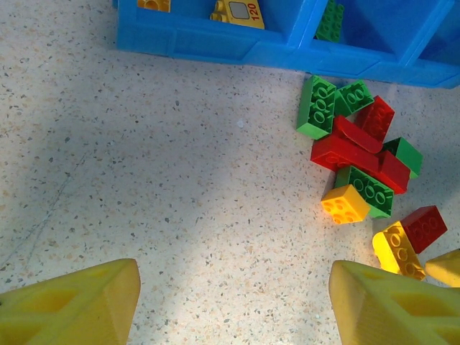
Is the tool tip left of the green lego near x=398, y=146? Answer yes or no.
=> Yes.
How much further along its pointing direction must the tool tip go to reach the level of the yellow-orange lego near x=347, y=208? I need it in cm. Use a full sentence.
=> The yellow-orange lego near x=347, y=208 lies ahead of the gripper tips, along the gripper axis, by 15.5 cm.
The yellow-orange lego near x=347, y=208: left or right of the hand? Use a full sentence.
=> From the hand's current position, the yellow-orange lego near x=347, y=208 is to the right.
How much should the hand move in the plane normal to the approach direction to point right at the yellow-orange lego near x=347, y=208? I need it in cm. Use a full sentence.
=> Aligning the claw with the yellow-orange lego near x=347, y=208 in the gripper's own frame takes 10.7 cm right and 7.8 cm down.
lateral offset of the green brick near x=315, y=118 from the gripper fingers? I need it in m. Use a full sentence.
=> The left/right displacement of the green brick near x=315, y=118 relative to the tool tip is 0.082 m right.
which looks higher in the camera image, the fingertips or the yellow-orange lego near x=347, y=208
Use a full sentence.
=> In the camera image, the yellow-orange lego near x=347, y=208 appears higher than the fingertips.
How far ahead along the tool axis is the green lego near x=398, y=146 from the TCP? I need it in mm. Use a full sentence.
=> Depth-wise, along the approach, the green lego near x=398, y=146 lies in front of the fingers by 228 mm.
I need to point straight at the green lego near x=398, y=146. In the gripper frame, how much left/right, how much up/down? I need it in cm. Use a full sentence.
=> Aligning the claw with the green lego near x=398, y=146 in gripper coordinates takes 18.5 cm right and 4.4 cm down.
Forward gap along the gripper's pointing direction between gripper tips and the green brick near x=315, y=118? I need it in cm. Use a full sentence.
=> The forward offset of the green brick near x=315, y=118 from the gripper's fingertips along the gripper's axis is 21.5 cm.
